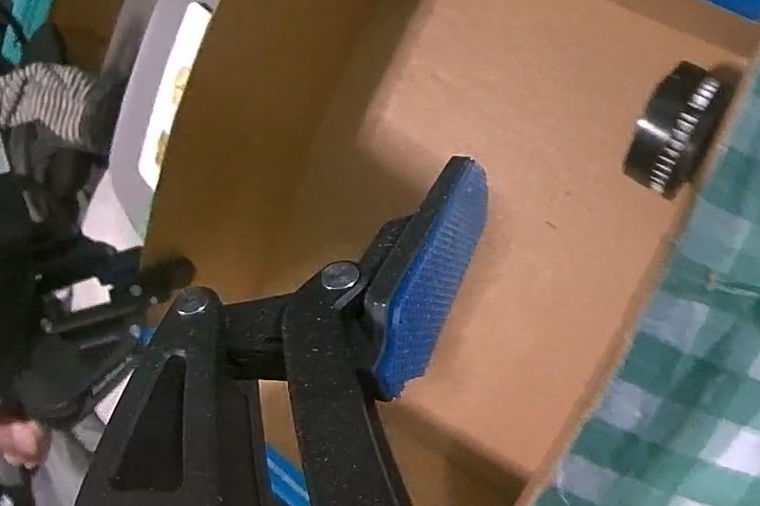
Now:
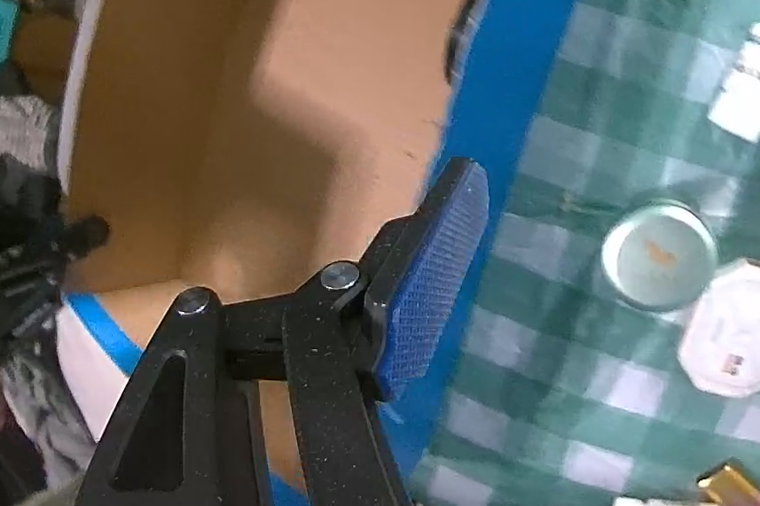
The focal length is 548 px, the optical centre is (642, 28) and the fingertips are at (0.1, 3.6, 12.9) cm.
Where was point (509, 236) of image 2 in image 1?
[650, 310]
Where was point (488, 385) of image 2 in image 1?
[602, 446]
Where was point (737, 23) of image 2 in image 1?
out of view
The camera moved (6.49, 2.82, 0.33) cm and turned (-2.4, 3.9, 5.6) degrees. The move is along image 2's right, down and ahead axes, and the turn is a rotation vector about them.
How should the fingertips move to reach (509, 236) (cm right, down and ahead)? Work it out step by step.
In image 1: (650, 310)
Lens distortion: too large to triangulate
Depth by eye ≈ 25.1 cm
Right of the camera ≈ -6.6 cm
Down from the camera ≈ 10.2 cm
From the fingertips = (right, down, depth) − fingertips = (-6.6, 10.2, 25.1) − (0.1, 3.6, 12.9) = (-6.7, 6.6, 12.2) cm
Would closing now pinch that exact spot? no
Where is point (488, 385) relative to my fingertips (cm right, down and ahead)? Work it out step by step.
In image 1: (602, 446)
Lens distortion: too large to triangulate
Depth by eye ≈ 23.6 cm
Right of the camera ≈ -8.2 cm
Down from the camera ≈ 18.9 cm
From the fingertips = (right, down, depth) − fingertips = (-8.2, 18.9, 23.6) − (0.1, 3.6, 12.9) = (-8.3, 15.3, 10.7) cm
Would closing now pinch that exact spot? no
